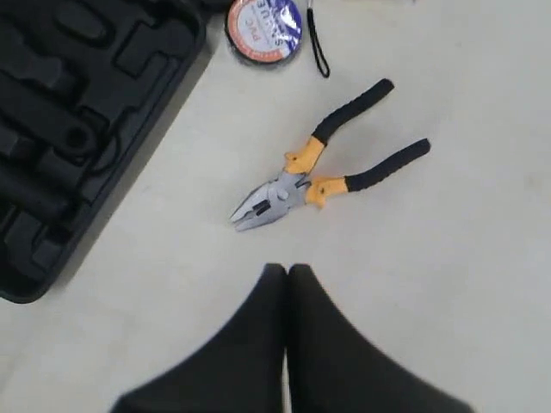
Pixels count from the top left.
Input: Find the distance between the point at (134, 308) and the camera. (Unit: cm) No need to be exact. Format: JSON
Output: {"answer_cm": 30}
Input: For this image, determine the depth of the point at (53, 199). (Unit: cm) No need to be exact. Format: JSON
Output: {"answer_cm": 27}
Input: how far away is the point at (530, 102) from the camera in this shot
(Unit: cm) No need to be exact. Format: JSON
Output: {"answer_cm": 33}
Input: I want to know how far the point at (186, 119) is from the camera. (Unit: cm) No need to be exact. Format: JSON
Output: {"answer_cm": 30}
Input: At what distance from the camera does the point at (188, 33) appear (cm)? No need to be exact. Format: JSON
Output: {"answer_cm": 29}
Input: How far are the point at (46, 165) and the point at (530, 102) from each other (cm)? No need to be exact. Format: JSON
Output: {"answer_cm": 35}
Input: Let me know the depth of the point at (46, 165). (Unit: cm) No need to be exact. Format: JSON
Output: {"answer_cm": 28}
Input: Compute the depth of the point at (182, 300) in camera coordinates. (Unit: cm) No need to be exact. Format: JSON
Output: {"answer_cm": 30}
